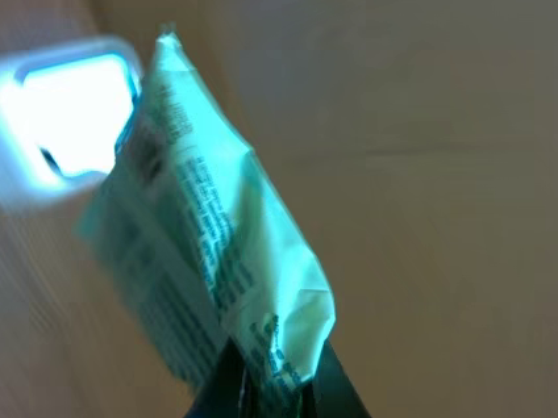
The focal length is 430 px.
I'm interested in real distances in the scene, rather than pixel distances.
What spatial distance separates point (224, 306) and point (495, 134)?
283 mm

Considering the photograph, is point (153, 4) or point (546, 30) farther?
point (153, 4)

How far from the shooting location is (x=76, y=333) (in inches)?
15.18

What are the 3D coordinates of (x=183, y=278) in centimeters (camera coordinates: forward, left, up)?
(9.6, 2.1, -1.5)

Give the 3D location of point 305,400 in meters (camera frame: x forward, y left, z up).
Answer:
(0.073, -0.005, -0.032)

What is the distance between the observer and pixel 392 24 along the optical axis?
0.305 m

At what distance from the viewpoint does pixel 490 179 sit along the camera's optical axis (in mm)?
317

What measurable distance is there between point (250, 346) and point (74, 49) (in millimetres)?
405

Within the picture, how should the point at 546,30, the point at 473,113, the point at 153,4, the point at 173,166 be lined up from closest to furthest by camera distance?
1. the point at 173,166
2. the point at 546,30
3. the point at 473,113
4. the point at 153,4

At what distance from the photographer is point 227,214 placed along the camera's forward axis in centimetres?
8.8

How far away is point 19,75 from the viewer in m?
0.353

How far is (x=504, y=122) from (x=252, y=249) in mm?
275

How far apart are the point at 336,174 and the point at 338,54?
0.103 metres

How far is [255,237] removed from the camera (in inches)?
3.32

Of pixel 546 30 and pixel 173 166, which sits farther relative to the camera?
pixel 546 30

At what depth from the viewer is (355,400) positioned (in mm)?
65

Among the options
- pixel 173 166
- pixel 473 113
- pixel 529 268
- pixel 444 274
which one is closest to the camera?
pixel 173 166

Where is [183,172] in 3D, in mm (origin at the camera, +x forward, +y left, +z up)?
(90, 20, 8)

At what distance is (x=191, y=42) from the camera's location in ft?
1.305

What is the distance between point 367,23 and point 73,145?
23.9 cm

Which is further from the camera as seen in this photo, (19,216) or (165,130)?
(19,216)

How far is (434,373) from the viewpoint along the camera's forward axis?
42.2 cm

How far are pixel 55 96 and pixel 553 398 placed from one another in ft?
1.552
